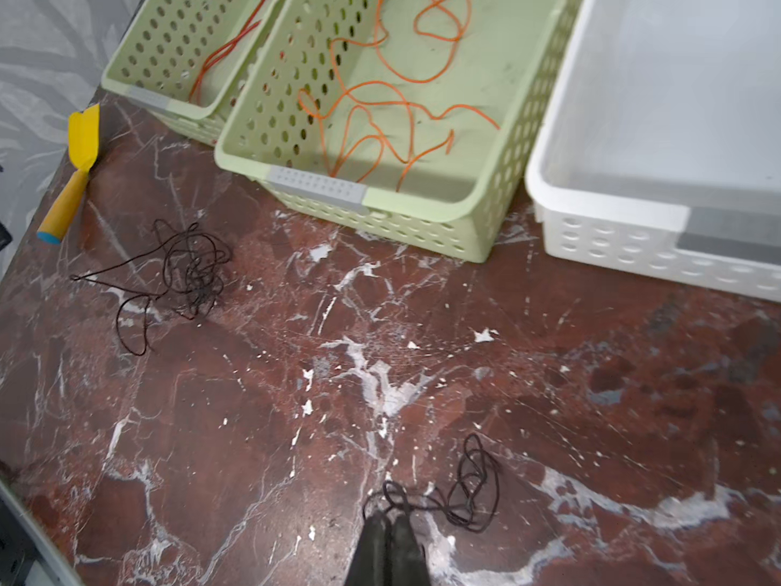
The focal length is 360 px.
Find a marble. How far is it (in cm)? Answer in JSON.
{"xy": [691, 421], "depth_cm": 19.1}
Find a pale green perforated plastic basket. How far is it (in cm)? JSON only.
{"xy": [447, 209], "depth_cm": 18.2}
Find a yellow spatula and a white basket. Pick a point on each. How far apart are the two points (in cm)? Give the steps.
Yellow spatula: at (60, 216), depth ~ 47.5 cm
White basket: at (683, 178), depth ~ 21.7 cm
Offset across the image ~ 60.4 cm
Depth offset = 47.5 - 21.7 = 25.8 cm
Distance = sqrt(offset across the image**2 + depth offset**2) = sqrt(60.4**2 + 25.8**2) = 65.7 cm
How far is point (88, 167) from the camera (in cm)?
51.1
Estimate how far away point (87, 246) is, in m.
0.474
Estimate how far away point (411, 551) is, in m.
0.079
